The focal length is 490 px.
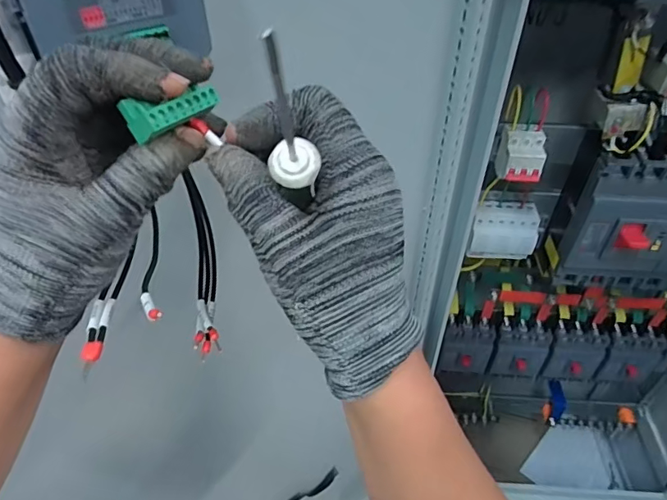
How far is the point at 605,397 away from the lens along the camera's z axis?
1.463 m

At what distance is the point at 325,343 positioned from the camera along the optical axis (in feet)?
0.689

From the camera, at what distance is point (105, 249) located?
221 mm

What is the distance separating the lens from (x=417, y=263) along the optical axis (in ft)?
2.096

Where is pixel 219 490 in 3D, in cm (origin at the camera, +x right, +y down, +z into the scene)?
(-16.9, 35.7, 72.6)

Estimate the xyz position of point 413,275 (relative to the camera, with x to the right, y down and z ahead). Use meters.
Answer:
(0.108, 0.035, 0.655)

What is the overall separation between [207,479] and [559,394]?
909 millimetres

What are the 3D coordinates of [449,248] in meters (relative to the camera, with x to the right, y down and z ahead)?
(0.159, -0.002, 0.669)

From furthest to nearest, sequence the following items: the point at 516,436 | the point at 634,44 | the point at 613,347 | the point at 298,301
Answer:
1. the point at 516,436
2. the point at 613,347
3. the point at 634,44
4. the point at 298,301

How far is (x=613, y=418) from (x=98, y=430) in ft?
4.511

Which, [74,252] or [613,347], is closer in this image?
[74,252]

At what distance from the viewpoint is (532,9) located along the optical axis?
644mm

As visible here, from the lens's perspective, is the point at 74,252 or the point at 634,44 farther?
the point at 634,44

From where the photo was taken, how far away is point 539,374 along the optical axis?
3.538ft

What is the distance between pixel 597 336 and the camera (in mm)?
1025

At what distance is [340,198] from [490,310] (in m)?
0.887

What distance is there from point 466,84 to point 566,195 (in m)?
0.466

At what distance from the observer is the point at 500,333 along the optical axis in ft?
3.399

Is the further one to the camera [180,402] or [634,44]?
[634,44]

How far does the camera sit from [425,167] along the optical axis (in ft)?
1.765

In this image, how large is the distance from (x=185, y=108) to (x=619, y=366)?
1.105 meters

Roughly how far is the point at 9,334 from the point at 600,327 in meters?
1.078

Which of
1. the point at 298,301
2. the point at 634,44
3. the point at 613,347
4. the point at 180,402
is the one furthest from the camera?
the point at 613,347
